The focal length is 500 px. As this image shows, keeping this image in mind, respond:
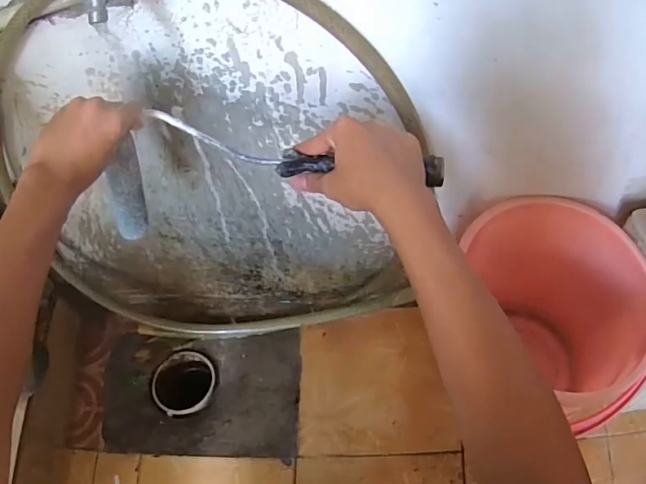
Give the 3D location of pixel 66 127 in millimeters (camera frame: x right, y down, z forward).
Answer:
(-202, -100, 362)

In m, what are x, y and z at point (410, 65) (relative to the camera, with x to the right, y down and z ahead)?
(0.093, -0.183, 0.492)

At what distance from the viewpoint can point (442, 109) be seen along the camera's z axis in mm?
535

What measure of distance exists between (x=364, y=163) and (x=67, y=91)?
36.1 cm

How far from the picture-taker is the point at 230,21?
451 mm

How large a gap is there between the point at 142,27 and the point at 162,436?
2.003 ft

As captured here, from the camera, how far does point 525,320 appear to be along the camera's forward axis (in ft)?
2.59

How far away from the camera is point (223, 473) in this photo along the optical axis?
0.69 m

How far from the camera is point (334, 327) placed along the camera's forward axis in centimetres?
82.2

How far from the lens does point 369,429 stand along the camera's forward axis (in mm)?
712

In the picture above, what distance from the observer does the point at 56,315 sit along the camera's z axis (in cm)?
77.7

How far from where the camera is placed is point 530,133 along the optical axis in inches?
22.09

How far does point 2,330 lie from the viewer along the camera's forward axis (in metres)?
0.25

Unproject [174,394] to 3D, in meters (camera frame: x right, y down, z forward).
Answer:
(-0.255, 0.263, 0.815)

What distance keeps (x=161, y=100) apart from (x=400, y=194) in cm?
30.5
